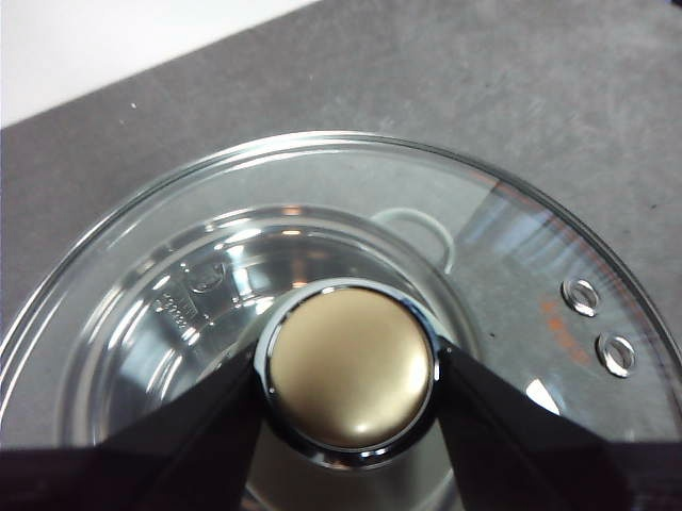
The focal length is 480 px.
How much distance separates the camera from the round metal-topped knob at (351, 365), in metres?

Around 0.102 m

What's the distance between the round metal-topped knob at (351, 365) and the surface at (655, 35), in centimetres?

Around 81.1 cm

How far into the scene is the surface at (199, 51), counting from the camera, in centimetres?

Around 64.5 cm

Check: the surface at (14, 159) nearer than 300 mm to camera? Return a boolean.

False

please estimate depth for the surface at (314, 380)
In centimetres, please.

Around 10.1 cm

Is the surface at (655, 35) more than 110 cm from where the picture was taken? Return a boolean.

False

